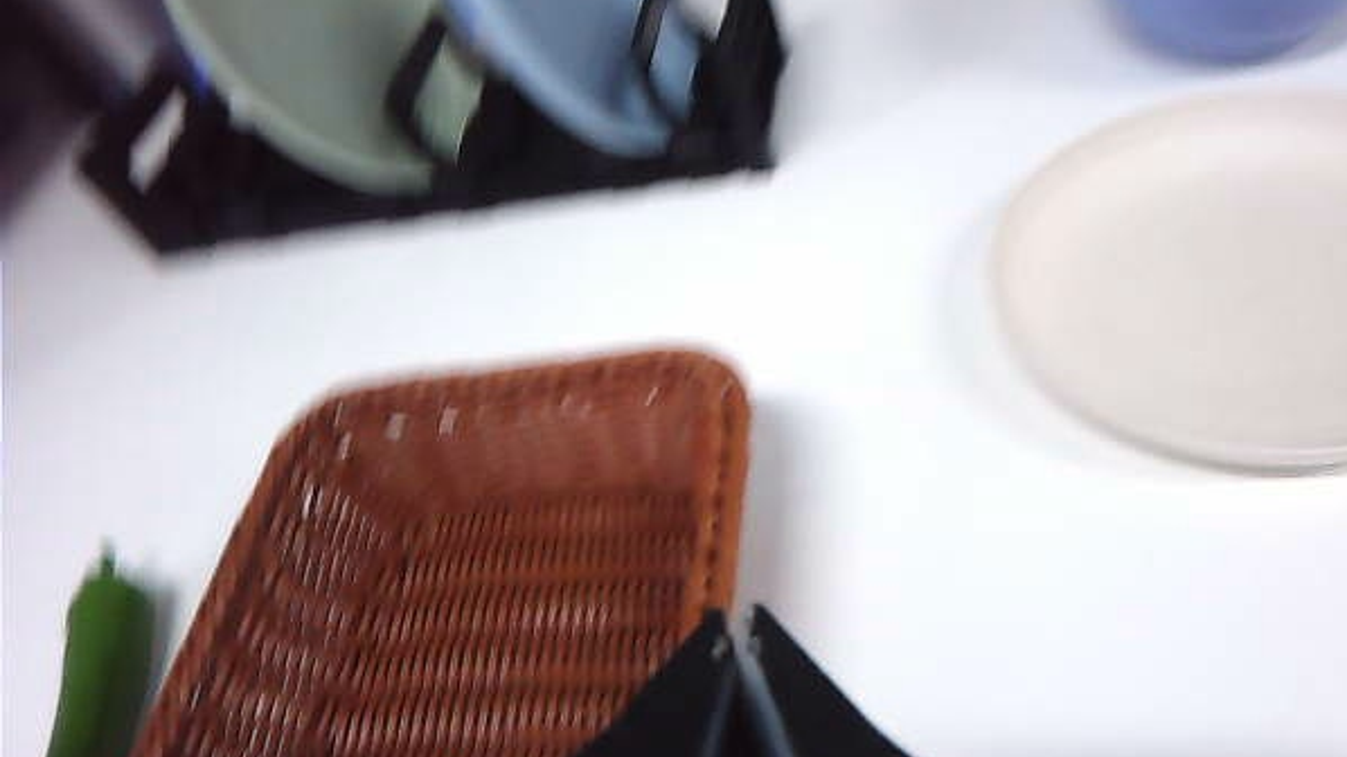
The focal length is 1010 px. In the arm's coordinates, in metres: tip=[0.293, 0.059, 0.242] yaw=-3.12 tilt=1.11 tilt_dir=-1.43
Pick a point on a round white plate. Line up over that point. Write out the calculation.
Round white plate: pixel (1219, 271)
Where the gripper would land: below the picture
Error right in the picture ≈ 0.156 m
Error up in the picture ≈ 0.268 m
Picture right, in the arm's axes = (cos(yaw), sin(yaw)) = (cos(-3.12), sin(-3.12)) = (-1.000, -0.022)
Picture up, in the arm's axes = (-sin(yaw), cos(yaw)) = (0.022, -1.000)
Move = error right · picture right + error up · picture up = 0.156 · (-1.000, -0.022) + 0.268 · (0.022, -1.000) = (-0.150, -0.271) m
New position = tip + move = (0.293, 0.059) + (-0.150, -0.271) = (0.143, -0.212) m
Distance to move = √((-0.150)² + (-0.271)²) = 0.310 m
Lined up before the move (within 0.02 m)? 0.310 ≥ 0.02, so no
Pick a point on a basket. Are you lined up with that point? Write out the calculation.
Basket: pixel (467, 559)
Where the gripper would land: below the picture
Error right in the picture ≈ -0.161 m
Error up in the picture ≈ 0.181 m
Picture right, in the arm's axes = (cos(yaw), sin(yaw)) = (cos(-3.12), sin(-3.12)) = (-1.000, -0.022)
Picture up, in the arm's axes = (-sin(yaw), cos(yaw)) = (0.022, -1.000)
Move = error right · picture right + error up · picture up = -0.161 · (-1.000, -0.022) + 0.181 · (0.022, -1.000) = (0.165, -0.177) m
New position = tip + move = (0.293, 0.059) + (0.165, -0.177) = (0.458, -0.118) m
Distance to move = √(0.165² + (-0.177)²) = 0.242 m
Lined up (within 0.02 m)? 0.242 ≥ 0.02, so no
